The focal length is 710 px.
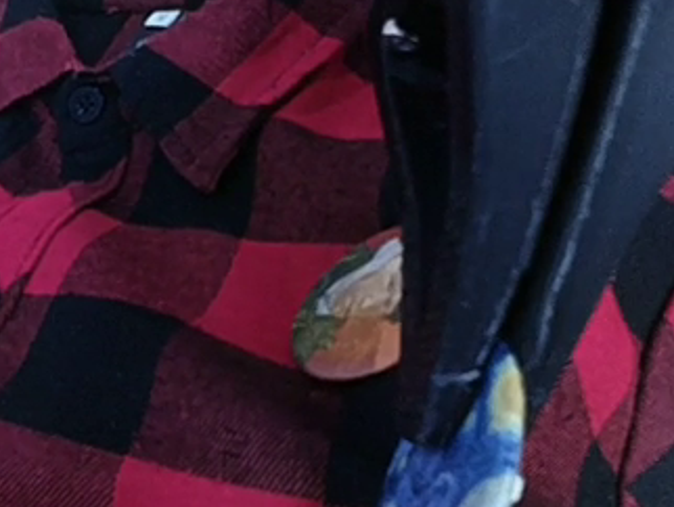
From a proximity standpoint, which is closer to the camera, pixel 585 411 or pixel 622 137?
pixel 622 137

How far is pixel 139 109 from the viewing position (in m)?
0.202

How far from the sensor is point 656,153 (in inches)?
2.95

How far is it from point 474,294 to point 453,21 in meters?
0.030

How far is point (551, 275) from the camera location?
77mm

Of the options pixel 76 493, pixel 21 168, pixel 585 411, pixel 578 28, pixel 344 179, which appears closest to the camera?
pixel 578 28

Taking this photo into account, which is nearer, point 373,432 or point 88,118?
point 373,432

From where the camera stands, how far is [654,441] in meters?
0.148

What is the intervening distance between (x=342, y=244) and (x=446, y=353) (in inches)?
3.78

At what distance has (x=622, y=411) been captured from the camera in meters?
0.152

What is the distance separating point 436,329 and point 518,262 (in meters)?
0.012

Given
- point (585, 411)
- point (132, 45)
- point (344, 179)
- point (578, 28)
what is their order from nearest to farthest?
1. point (578, 28)
2. point (585, 411)
3. point (344, 179)
4. point (132, 45)

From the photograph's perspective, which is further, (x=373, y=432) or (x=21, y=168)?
(x=21, y=168)

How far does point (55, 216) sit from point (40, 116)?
1.91 inches

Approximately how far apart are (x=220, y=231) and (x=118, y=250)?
27mm

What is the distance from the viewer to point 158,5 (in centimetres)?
24.2

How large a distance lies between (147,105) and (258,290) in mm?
73

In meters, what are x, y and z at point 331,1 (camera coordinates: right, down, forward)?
(-0.001, -0.077, 0.210)

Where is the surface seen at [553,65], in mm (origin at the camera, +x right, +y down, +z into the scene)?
(23, -20, 72)

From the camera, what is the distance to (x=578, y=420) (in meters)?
0.148

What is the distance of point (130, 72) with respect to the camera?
20.9 cm

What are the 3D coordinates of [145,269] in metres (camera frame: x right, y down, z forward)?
(-0.047, 0.004, 0.171)

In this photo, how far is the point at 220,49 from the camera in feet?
0.678
